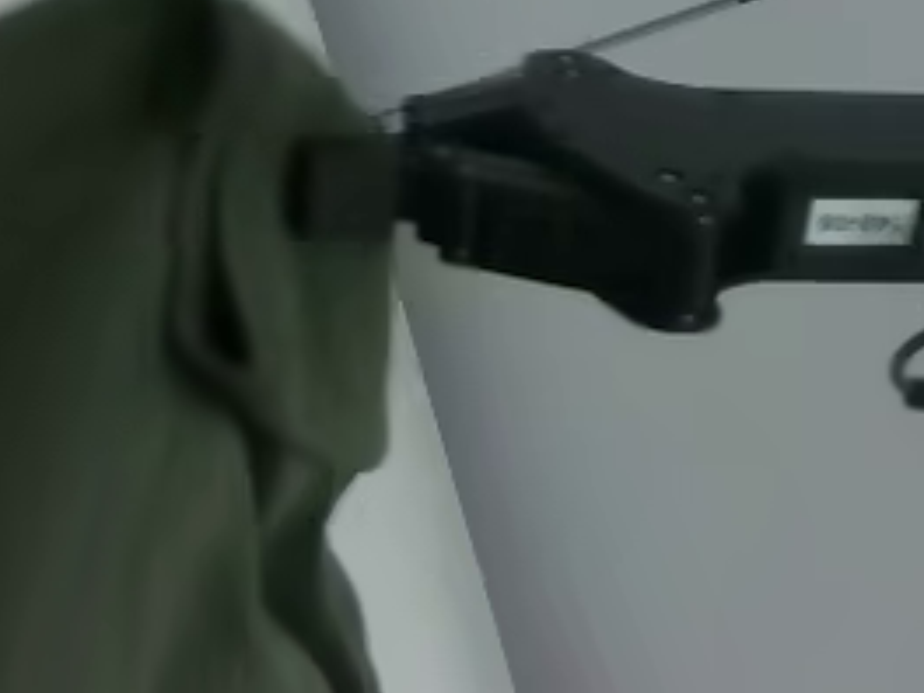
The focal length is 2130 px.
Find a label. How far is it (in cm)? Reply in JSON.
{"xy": [838, 222], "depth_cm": 44.5}
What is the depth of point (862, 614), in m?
0.817
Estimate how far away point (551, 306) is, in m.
0.853
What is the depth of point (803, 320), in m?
0.820
